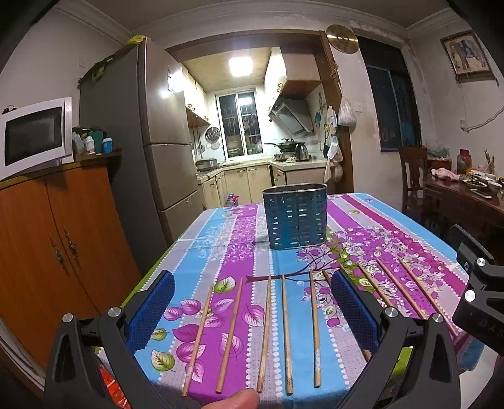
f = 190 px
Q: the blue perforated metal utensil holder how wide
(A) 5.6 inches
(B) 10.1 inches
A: A
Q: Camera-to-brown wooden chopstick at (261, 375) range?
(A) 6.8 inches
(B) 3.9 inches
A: A
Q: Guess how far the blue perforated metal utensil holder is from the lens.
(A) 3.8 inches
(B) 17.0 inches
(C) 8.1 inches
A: B
